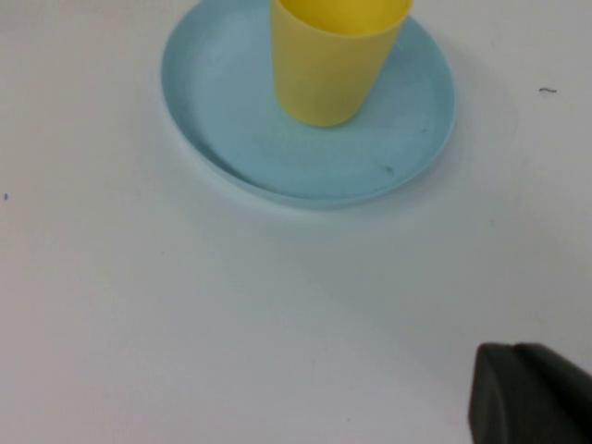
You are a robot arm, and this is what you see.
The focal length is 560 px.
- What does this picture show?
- It shows a yellow cup on a light blue plate, resting on a pale surface.
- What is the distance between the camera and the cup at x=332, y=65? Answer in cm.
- Roughly 27.7 centimeters
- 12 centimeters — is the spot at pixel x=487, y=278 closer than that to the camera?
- No
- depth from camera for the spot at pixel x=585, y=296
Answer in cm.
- Roughly 30.6 centimeters
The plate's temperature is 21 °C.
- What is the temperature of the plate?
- The plate's temperature is 21 °C.
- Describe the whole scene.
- A yellow cup stands on a light blue plate near the top of the view, on a pale, mostly bare surface. The surface has a few small dark marks, and a dark object, probably part of the gripper, shows in the bottom right corner.
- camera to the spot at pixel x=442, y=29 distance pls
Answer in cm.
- Roughly 39.2 centimeters
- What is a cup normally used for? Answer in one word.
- Drinking
